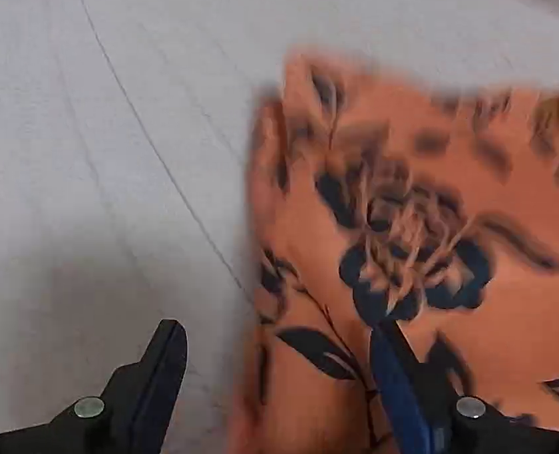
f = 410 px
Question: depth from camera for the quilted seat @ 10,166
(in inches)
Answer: The quilted seat @ 10,166 sits about 7.4 in away.

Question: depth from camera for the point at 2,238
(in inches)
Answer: The point at 2,238 sits about 6.5 in away.

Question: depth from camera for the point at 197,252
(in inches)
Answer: The point at 197,252 sits about 6.6 in away.

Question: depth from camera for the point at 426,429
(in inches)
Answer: The point at 426,429 sits about 2.8 in away.

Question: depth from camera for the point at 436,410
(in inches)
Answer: The point at 436,410 sits about 3.0 in away.

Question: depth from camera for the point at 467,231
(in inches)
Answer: The point at 467,231 sits about 6.1 in away.

